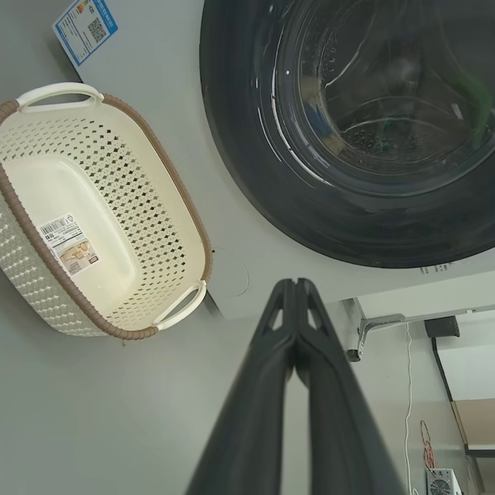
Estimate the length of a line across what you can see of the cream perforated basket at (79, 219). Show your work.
Real size ~ 23.5 cm
Endpoints: (0, 266), (171, 165)
Apparent size = sqrt((171 - 0)**2 + (266 - 165)**2) = 199 px
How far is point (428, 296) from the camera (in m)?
1.258
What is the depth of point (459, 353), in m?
3.384
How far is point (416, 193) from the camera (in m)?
0.438
